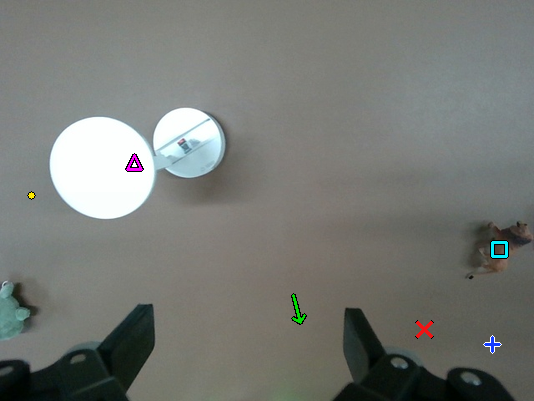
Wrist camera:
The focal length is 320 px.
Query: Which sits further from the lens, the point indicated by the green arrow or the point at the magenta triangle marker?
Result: The point indicated by the green arrow is further away.
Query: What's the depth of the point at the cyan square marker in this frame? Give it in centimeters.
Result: Maybe 54.0 centimeters.
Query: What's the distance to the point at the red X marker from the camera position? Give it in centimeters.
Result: I'd estimate 62.2 centimeters.
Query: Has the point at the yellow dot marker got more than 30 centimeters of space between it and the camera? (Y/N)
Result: Y
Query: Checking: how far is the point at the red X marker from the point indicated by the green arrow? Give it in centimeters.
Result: Estimated: 24.1 centimeters.
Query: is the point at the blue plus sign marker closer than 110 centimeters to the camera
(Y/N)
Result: Y
